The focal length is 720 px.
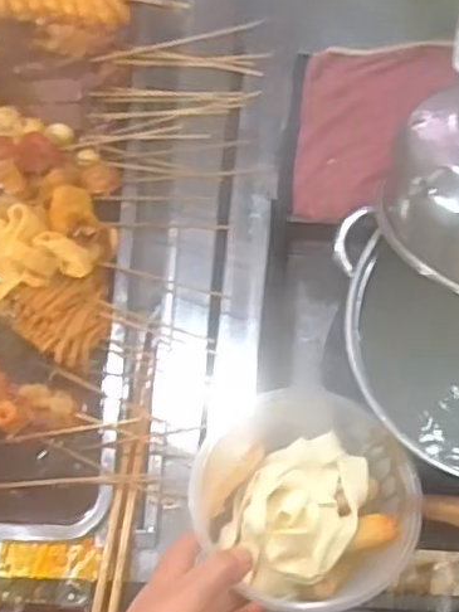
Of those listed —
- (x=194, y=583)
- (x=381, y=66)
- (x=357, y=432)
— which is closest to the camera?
(x=194, y=583)

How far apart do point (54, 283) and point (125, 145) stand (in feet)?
0.505

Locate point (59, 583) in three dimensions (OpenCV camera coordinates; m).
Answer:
(-0.145, 0.237, 0.606)

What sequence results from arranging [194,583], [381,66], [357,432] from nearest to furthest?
[194,583] < [357,432] < [381,66]

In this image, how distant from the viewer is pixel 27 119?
2.577ft

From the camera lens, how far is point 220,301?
0.692 metres

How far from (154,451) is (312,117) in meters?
0.357

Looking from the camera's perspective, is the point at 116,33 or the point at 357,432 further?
the point at 116,33

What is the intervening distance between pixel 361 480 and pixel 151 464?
0.194m

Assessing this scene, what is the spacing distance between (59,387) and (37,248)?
13.1 cm

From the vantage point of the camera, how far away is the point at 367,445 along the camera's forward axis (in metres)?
0.558

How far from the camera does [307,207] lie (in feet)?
2.341

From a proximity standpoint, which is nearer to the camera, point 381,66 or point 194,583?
point 194,583

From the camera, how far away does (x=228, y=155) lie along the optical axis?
0.745m

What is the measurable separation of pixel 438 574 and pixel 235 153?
1.452 feet

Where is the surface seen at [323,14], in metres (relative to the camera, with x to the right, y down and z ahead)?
(0.102, -0.289, 0.800)

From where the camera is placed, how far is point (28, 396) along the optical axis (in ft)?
2.202

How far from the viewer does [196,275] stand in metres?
0.709

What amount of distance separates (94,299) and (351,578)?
34.8 cm

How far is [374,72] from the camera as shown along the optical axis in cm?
76.4

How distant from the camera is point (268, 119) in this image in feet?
2.479

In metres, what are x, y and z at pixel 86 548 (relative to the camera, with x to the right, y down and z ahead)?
(-0.123, 0.210, 0.616)
